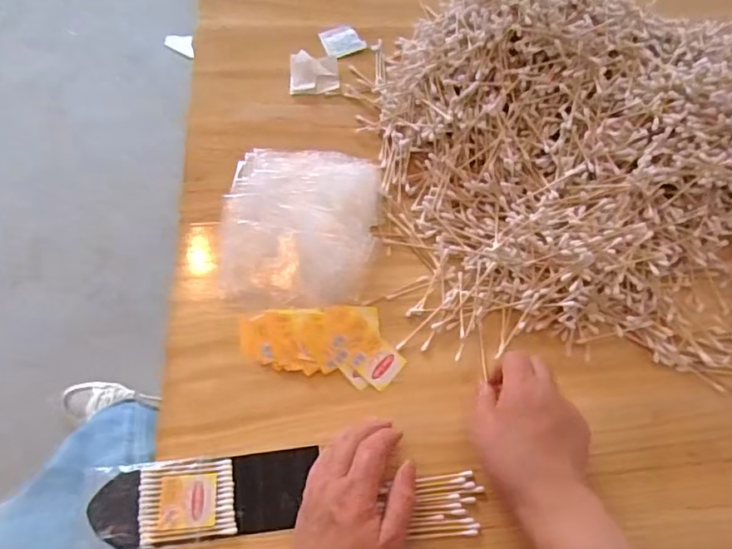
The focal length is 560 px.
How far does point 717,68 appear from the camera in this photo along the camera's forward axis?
0.581 m

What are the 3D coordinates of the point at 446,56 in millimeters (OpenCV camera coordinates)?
(86, -232, 595)

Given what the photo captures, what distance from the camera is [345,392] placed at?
1.627 ft

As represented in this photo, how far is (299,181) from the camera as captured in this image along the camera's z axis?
1.868 feet

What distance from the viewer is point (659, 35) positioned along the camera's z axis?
61.3 centimetres

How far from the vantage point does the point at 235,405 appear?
1.586 ft

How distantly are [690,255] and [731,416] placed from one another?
0.511 ft

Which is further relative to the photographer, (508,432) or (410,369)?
(410,369)

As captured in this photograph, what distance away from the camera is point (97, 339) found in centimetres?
109.7

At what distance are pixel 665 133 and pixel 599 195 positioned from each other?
0.277ft

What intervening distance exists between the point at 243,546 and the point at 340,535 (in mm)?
88

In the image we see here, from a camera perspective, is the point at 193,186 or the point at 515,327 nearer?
the point at 515,327

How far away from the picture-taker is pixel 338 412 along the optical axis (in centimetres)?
48.8

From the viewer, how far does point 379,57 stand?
2.260ft

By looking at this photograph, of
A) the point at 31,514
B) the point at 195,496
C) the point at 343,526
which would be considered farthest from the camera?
the point at 31,514

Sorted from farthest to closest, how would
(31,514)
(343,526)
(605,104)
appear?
(605,104) > (31,514) > (343,526)

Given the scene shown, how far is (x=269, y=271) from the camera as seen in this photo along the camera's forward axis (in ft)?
1.748

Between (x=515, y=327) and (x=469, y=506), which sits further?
(x=515, y=327)

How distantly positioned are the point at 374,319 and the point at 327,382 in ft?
0.239

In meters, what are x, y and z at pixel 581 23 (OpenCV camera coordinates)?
(0.220, -0.257, 0.572)

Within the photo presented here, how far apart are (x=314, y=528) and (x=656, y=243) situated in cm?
41.0

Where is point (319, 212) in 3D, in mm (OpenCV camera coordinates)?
(-47, -61, 553)

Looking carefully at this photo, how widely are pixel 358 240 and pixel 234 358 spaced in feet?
0.530
